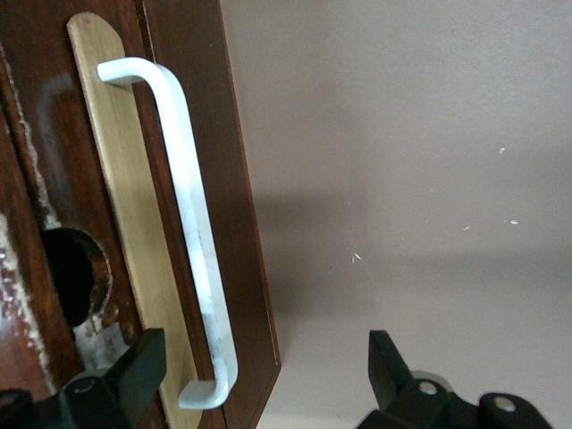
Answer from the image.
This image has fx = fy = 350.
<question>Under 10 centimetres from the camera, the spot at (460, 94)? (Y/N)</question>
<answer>N.</answer>
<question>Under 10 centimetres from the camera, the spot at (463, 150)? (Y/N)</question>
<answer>N.</answer>
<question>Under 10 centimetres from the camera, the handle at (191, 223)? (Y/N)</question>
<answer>N.</answer>
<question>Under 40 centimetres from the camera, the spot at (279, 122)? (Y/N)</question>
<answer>Y.</answer>
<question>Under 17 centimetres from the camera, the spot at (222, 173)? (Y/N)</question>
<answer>N.</answer>
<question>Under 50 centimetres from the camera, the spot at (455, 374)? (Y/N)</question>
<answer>Y.</answer>
